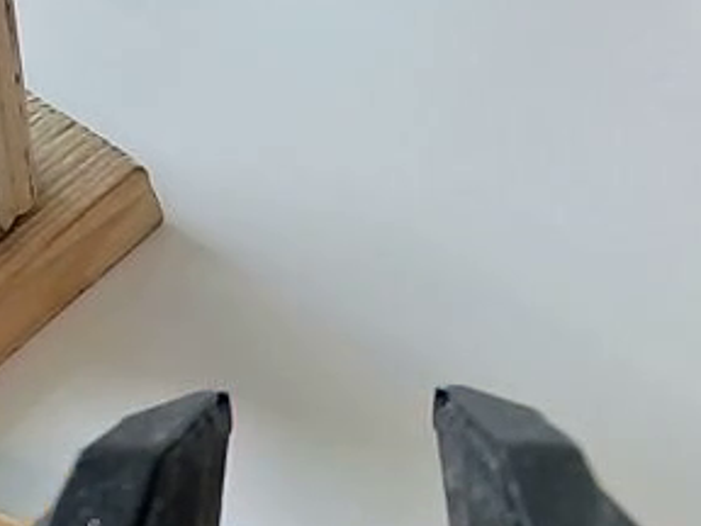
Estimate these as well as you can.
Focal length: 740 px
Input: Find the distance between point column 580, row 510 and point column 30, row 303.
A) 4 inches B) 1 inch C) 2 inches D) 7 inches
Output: D)
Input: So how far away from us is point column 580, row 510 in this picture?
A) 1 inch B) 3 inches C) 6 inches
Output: B)
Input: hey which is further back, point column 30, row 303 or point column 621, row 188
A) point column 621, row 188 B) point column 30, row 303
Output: A)
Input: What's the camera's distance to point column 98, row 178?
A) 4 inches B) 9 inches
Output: B)
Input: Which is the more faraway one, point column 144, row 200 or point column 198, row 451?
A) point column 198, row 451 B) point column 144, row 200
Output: B)
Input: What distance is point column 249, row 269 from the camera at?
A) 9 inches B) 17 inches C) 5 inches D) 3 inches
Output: A)
